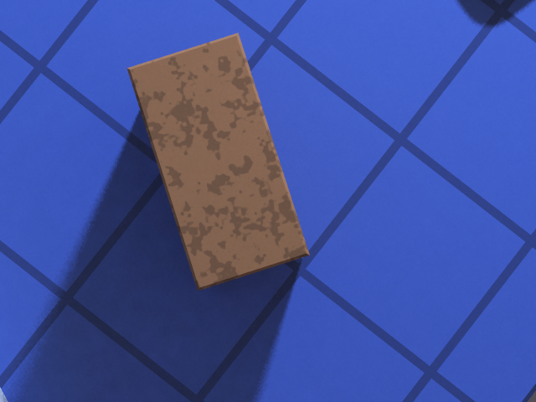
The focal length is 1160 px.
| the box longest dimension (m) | 0.07 |
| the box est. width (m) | 0.03 |
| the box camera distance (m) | 0.34 |
